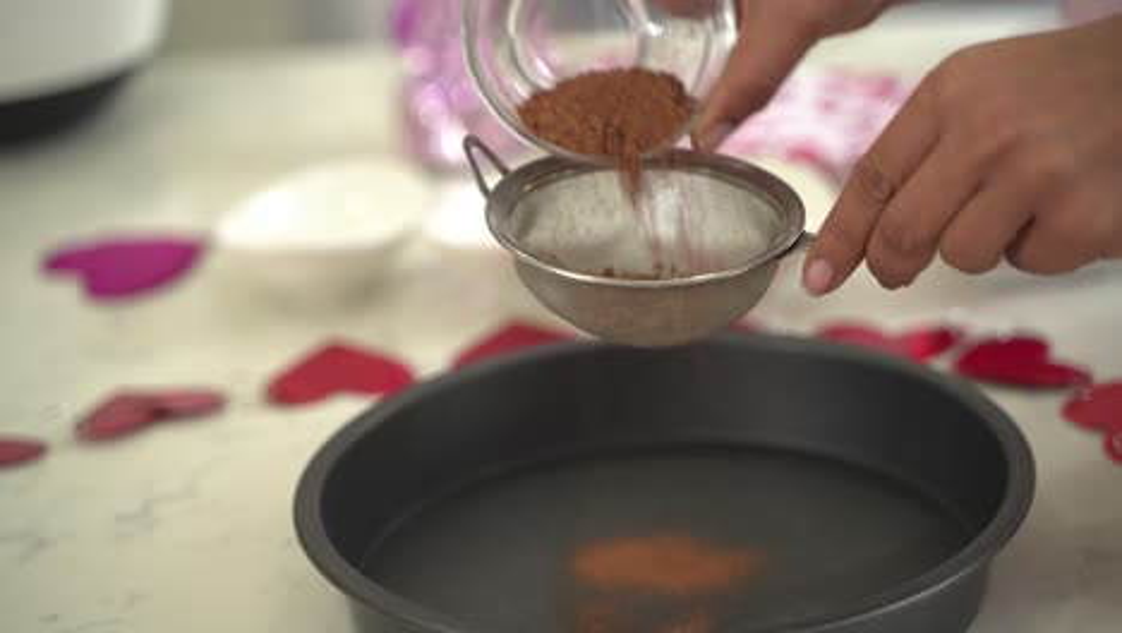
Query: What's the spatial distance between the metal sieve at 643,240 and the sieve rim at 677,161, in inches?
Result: around 1.1 inches
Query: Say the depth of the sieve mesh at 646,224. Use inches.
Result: around 28.2 inches
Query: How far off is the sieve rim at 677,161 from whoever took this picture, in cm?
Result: around 70.7 centimeters
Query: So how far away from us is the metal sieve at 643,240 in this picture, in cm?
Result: around 71.9 centimeters
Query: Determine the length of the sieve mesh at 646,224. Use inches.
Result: around 3.3 inches
